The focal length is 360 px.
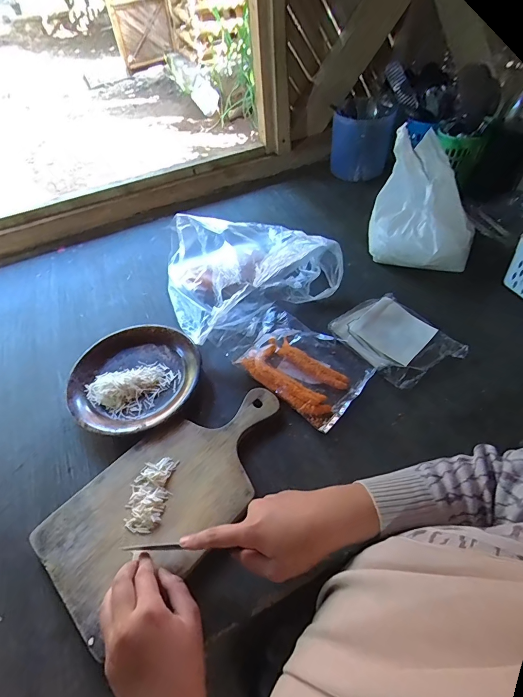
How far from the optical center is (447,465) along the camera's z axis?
37.2cm

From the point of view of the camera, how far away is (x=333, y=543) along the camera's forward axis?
32.1cm

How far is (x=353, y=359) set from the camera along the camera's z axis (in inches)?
21.96

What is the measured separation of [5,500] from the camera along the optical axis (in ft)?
1.450

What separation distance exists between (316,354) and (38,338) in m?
0.474

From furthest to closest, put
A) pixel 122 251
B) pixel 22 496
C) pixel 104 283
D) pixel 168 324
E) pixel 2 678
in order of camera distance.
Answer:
pixel 122 251
pixel 104 283
pixel 168 324
pixel 22 496
pixel 2 678

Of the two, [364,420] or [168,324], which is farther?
[168,324]

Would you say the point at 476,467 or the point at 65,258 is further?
the point at 65,258

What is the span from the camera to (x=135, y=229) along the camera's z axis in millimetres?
833

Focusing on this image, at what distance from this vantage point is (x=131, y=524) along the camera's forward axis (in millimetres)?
403

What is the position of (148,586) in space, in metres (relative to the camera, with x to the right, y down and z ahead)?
(-0.101, 0.214, 0.327)

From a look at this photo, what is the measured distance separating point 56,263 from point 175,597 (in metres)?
0.670

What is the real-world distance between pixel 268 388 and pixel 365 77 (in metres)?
0.994

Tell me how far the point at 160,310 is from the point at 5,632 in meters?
0.452

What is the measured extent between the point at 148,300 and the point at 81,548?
403mm

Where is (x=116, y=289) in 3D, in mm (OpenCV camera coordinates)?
(-274, -112, 688)

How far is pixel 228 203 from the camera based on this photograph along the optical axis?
919 mm

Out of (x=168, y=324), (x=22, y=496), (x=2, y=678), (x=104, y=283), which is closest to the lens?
(x=2, y=678)

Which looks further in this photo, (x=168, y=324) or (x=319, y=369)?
(x=168, y=324)

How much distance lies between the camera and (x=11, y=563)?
0.400 meters

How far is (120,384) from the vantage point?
0.513 m

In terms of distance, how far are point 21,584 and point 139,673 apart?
0.630 ft

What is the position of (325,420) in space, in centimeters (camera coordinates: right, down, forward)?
(8.7, 9.8, 49.3)
